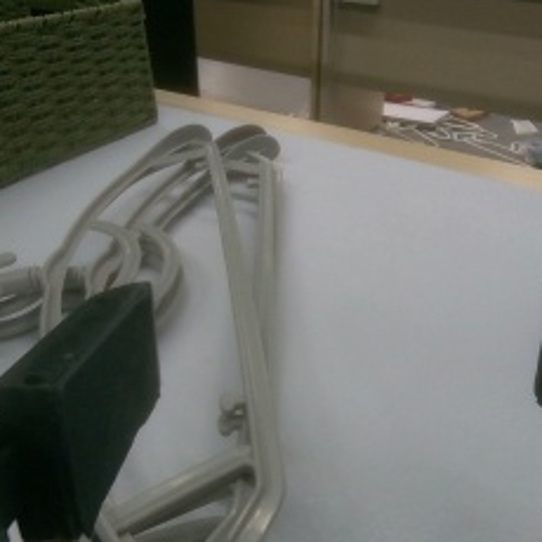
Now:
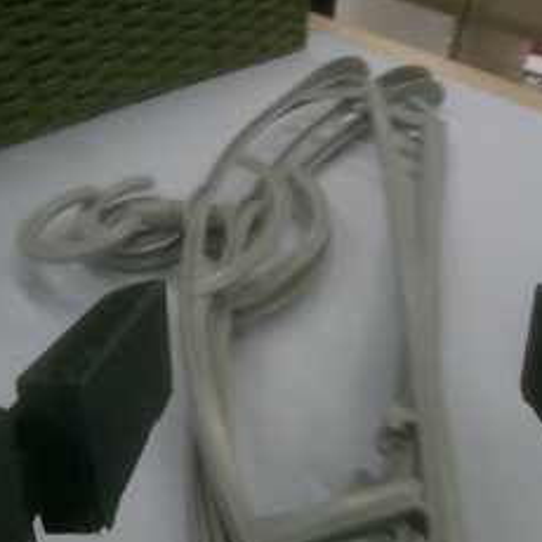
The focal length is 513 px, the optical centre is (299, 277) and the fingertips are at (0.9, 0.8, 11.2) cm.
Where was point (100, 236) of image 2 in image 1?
out of view
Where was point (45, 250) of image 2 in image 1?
out of view
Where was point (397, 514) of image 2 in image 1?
[230, 473]
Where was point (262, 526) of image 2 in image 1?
[121, 508]
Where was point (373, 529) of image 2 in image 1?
[216, 492]
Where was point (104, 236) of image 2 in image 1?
out of view
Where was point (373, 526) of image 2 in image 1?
[214, 488]
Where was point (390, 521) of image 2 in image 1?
[227, 481]
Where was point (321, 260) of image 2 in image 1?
[174, 298]
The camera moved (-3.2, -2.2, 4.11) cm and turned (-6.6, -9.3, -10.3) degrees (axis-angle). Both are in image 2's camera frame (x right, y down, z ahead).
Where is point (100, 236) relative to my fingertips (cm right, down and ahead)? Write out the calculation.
Same point in image 1: out of view, so can't triangulate
Depth by eye ≈ 24.7 cm
Right of the camera = (x - centre x) × depth / focal length = (100 - 299) × 24.7 / 513 = -9.6 cm
Down from the camera = (y - centre y) × depth / focal length = (236 - 277) × 24.7 / 513 = -2.0 cm
Offset = (right, down, depth) - fingertips = (-9.6, -2.0, 24.7) - (0.9, 0.8, 11.2) = (-10.5, -2.8, 13.5) cm
Between the fingers? no
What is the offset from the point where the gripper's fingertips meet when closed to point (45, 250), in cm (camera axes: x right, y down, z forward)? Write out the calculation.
Same point in image 1: out of view, so can't triangulate
Depth by eye ≈ 24.6 cm
Right of the camera = (x - centre x) × depth / focal length = (45 - 299) × 24.6 / 513 = -12.2 cm
Down from the camera = (y - centre y) × depth / focal length = (250 - 277) × 24.6 / 513 = -1.3 cm
Offset = (right, down, depth) - fingertips = (-12.2, -1.3, 24.6) - (0.9, 0.8, 11.2) = (-13.1, -2.1, 13.4) cm
Between the fingers? no
